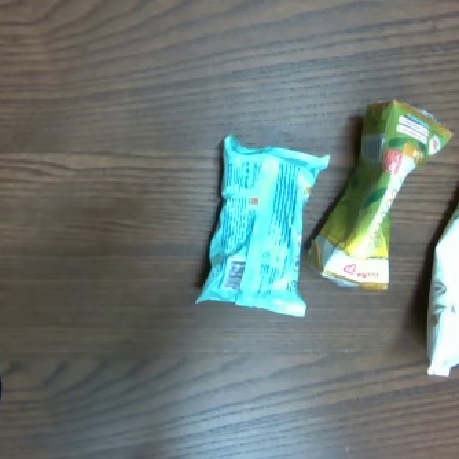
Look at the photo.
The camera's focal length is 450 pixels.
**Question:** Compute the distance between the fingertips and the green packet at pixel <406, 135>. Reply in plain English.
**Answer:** The green packet at pixel <406, 135> is 0.249 m away.

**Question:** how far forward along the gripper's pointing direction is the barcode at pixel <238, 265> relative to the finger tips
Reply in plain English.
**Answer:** The barcode at pixel <238, 265>: 0.209 m.

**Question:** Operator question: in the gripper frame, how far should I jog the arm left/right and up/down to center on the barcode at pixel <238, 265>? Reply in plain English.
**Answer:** The alignment correction needed for the barcode at pixel <238, 265> in the tool frame is 0.010 m right and 0.108 m down.

